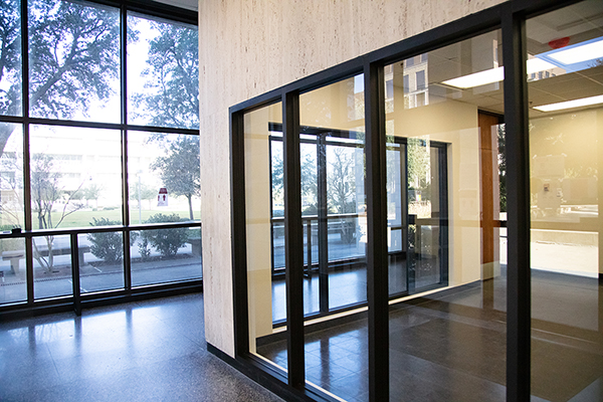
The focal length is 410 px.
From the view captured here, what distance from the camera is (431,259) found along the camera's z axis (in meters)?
2.20

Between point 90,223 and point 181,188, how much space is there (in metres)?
1.31

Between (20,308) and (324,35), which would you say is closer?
(324,35)

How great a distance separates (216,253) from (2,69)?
3.68 metres

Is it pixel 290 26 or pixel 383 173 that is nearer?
pixel 383 173

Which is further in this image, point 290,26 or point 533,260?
point 290,26

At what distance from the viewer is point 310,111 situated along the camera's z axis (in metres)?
2.87

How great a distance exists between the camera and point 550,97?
1577 mm

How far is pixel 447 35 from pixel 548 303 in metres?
1.21

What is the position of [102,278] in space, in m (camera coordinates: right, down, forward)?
(-2.74, 1.07, 5.62)

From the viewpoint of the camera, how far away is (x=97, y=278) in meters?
5.59

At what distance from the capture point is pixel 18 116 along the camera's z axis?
5.06 metres

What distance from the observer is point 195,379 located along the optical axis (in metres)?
3.28

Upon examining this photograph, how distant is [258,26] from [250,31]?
12 cm

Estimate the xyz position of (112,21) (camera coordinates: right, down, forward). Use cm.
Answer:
(-261, -247, 564)

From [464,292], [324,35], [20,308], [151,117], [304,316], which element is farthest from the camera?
[151,117]

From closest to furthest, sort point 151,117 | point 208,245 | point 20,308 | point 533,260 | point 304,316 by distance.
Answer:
1. point 533,260
2. point 304,316
3. point 208,245
4. point 20,308
5. point 151,117

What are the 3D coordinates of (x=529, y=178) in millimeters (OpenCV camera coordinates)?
(907, -90, 1633)

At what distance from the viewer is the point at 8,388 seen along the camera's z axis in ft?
10.3

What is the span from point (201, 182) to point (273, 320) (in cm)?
158

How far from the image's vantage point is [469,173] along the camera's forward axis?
6.24 ft

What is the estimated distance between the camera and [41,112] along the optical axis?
5.21 metres

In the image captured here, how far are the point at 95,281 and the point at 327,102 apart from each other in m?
4.48
